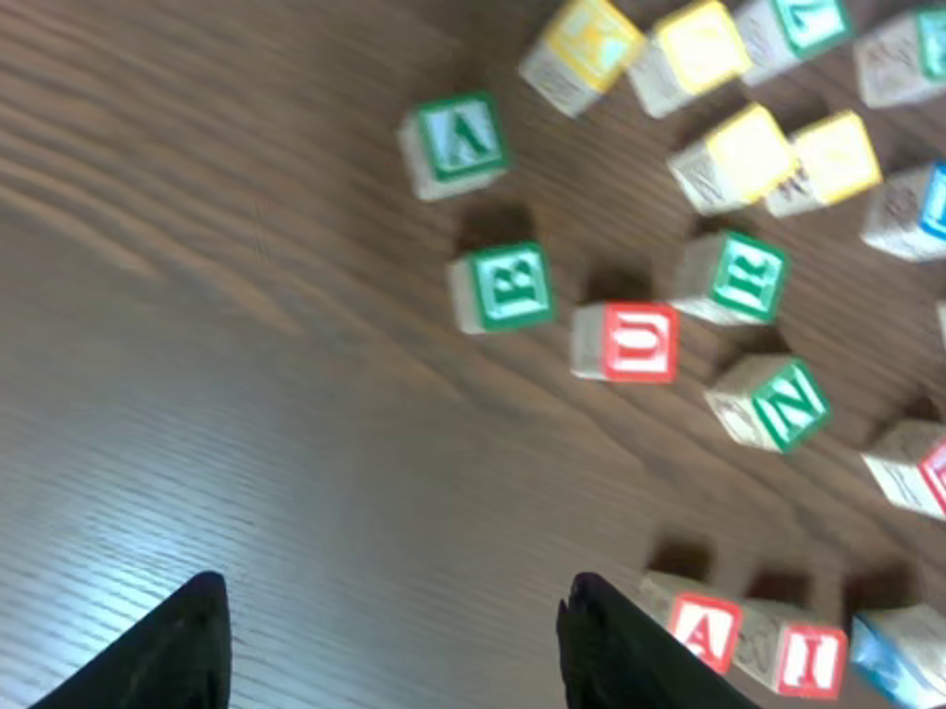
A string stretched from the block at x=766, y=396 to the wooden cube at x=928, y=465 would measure 84 mm.
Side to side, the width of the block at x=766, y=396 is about 41 mm.
